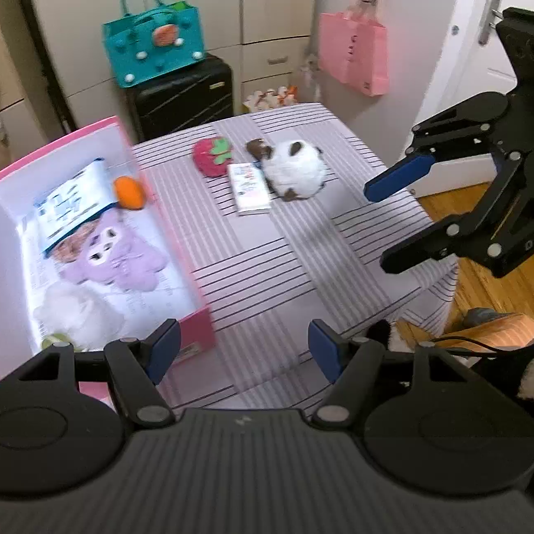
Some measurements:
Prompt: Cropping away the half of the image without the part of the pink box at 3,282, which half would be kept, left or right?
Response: left

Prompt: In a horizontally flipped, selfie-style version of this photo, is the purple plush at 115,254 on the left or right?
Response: right

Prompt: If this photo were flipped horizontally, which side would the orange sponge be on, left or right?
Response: right

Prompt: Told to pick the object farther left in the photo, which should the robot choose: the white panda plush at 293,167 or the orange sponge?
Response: the orange sponge

